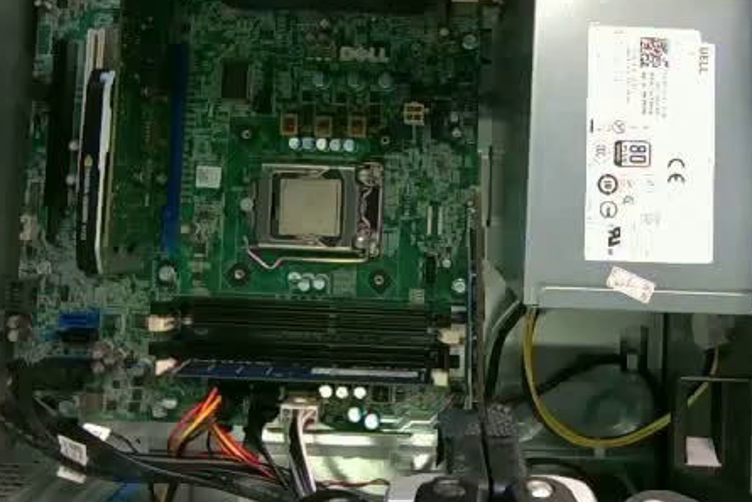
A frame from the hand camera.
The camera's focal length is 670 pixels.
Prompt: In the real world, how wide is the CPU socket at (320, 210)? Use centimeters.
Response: 4.6 centimeters.

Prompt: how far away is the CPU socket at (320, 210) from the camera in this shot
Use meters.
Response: 0.355 meters.

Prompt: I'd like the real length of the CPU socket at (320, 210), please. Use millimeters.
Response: 67 millimeters.

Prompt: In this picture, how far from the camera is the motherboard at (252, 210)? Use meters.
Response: 0.356 meters.

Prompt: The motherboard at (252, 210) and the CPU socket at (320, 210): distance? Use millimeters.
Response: 36 millimeters.

